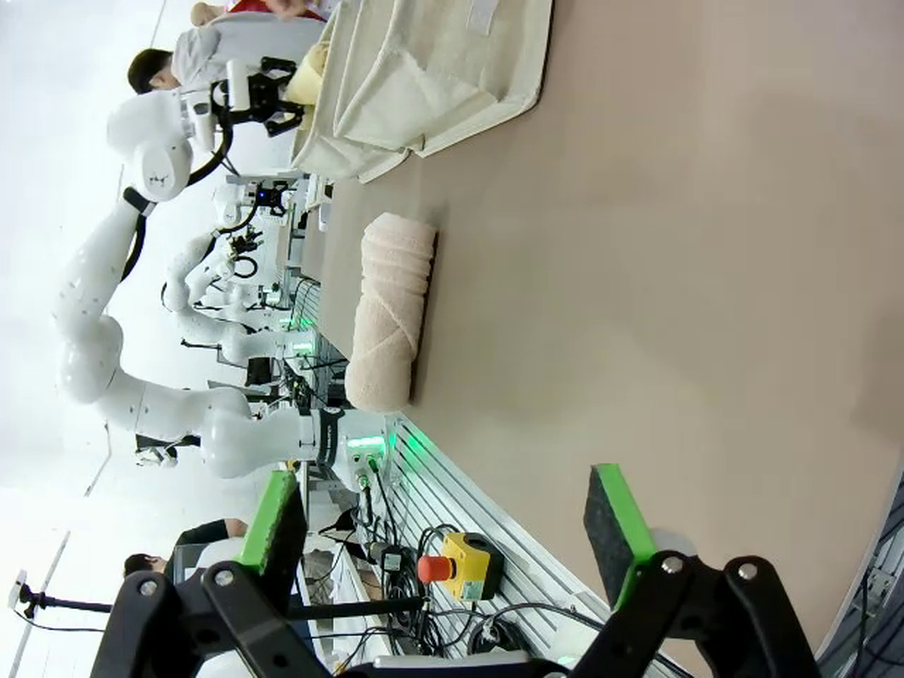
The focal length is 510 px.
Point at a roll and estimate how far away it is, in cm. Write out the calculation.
Position in the image: (391, 312)
Edges: (373, 410), (402, 218)
Size in pixels = √((402 − 373)² + (410 − 218)²) = 194 px
Real size ≈ 20.9 cm
Distance = focal length × real size / size in pixels = 510 × 20.9 / 194 = 54.9 cm
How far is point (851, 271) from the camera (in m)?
0.161
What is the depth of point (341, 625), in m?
1.256
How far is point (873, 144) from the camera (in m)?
0.145
